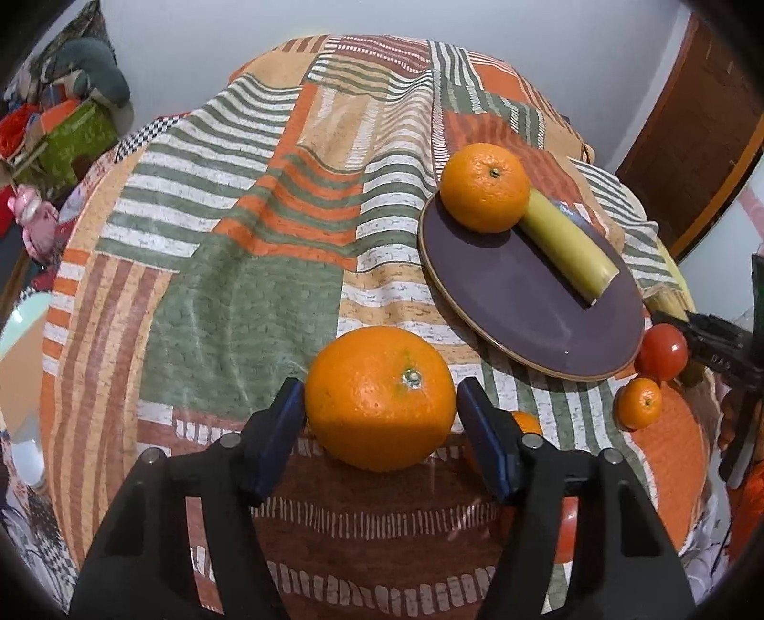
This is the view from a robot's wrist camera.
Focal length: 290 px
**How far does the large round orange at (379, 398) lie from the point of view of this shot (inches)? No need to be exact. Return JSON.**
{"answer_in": 3}

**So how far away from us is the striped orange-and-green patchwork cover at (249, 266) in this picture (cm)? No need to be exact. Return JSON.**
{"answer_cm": 16}

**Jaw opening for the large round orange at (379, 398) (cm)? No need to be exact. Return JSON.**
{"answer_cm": 5}

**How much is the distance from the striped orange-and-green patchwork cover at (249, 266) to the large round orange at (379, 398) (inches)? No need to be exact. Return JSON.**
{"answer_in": 5}

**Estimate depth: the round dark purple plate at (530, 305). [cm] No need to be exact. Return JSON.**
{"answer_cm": 18}

